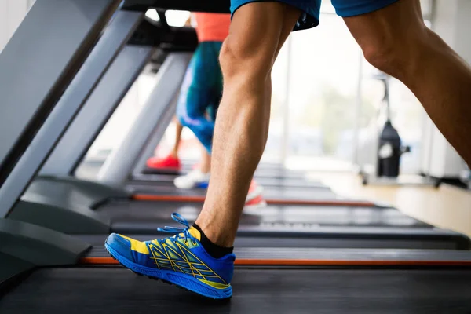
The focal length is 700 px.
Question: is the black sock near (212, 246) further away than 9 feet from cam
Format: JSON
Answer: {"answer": false}

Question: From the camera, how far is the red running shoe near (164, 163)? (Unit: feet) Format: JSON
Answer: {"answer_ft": 14.8}

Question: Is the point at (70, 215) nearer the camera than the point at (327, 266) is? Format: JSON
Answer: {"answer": false}

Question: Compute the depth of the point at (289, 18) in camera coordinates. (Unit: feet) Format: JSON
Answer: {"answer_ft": 6.1}

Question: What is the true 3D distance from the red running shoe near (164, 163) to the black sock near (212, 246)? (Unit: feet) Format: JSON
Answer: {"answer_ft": 8.9}

